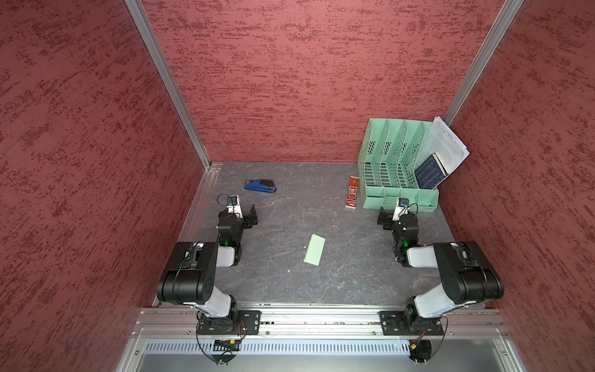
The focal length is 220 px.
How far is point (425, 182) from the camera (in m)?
1.036
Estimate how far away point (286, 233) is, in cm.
97.0
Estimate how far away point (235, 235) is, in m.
0.738
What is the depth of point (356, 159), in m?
1.240
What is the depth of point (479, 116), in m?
0.867
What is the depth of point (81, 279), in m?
0.570
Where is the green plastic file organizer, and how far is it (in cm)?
(388, 159), 122.1 cm
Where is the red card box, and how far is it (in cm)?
(351, 199), 106.8 cm
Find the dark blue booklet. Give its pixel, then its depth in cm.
(429, 173), 101.8 cm
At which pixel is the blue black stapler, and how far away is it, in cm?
(259, 185), 108.6 cm
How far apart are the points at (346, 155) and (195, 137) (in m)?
0.784
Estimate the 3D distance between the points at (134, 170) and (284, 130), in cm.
63.2
